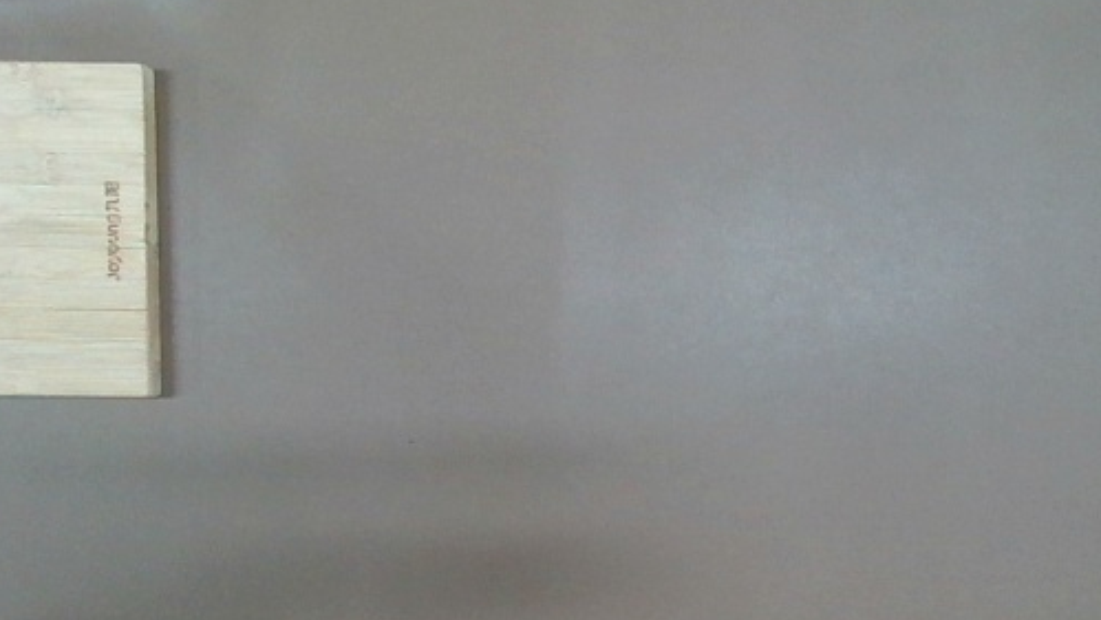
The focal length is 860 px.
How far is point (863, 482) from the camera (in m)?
0.628
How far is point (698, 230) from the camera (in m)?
0.616
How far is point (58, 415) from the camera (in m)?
0.631
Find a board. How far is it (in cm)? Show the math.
Position in the image: (51, 285)
Endpoints: (50, 65), (50, 393)
Apparent size = 393 - 65 = 328 px
Actual size ~ 23.5 cm
Depth = focal length * actual size / apparent size = 860 * 23.5 / 328 = 61.6 cm
